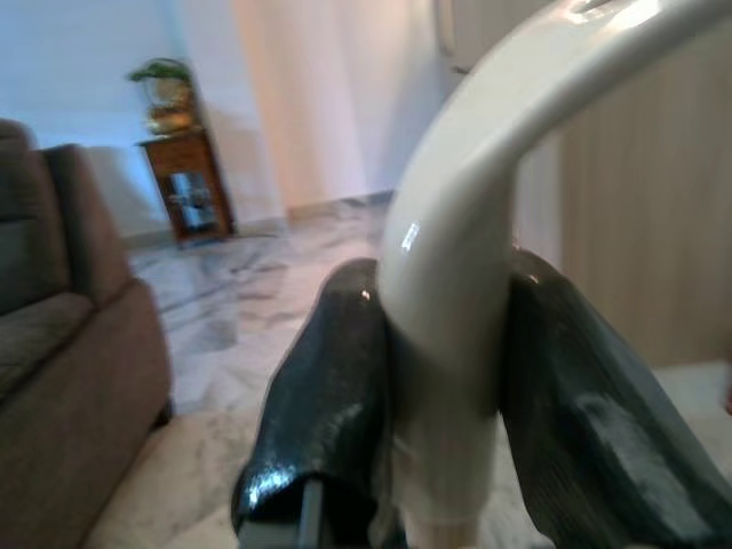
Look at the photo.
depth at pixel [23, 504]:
0.837 m
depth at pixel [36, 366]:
0.874 m
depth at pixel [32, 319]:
0.913 m
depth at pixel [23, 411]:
0.843 m
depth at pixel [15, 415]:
0.830 m
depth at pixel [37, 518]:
0.861 m
